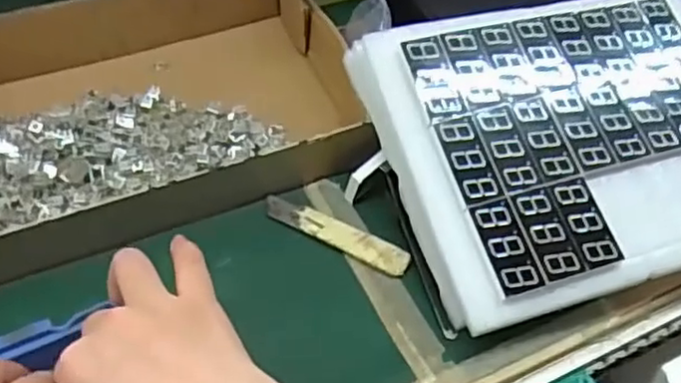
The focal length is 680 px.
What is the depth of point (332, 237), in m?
0.465
